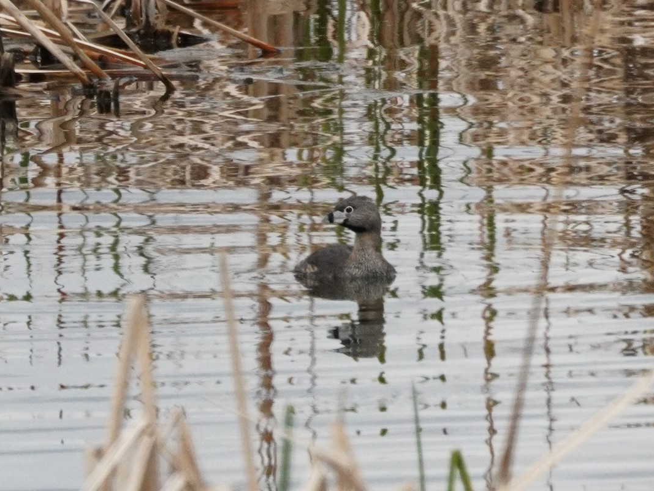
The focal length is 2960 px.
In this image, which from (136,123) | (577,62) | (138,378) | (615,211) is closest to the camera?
(138,378)

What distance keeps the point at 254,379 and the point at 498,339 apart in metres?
1.57

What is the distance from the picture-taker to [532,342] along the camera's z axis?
19.1 feet

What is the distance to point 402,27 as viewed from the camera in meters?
32.7

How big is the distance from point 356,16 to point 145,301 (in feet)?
62.8

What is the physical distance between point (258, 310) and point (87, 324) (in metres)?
1.15

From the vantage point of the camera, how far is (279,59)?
1154 inches

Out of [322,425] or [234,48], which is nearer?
[322,425]

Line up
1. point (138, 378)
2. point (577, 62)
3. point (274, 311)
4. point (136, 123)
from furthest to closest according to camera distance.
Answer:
point (577, 62), point (136, 123), point (274, 311), point (138, 378)

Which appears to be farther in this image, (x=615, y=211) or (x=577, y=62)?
(x=577, y=62)

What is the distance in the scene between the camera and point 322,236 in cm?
1898

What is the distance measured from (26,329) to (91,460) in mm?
9067

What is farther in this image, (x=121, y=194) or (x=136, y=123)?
(x=136, y=123)

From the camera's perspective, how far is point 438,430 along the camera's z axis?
11.2m

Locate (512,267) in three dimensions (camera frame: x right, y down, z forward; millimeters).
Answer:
(1031, 121, 16500)

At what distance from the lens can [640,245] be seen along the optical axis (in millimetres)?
16984

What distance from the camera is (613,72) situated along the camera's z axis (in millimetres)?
27405

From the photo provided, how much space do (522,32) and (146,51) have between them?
4460mm

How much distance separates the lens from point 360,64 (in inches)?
1140

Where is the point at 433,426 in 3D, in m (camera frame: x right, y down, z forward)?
(0.40, 0.69, 11.29)

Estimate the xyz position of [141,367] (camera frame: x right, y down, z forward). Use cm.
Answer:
(-35, 23, 556)

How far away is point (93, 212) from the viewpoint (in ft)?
61.0

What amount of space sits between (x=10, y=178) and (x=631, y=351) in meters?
8.05
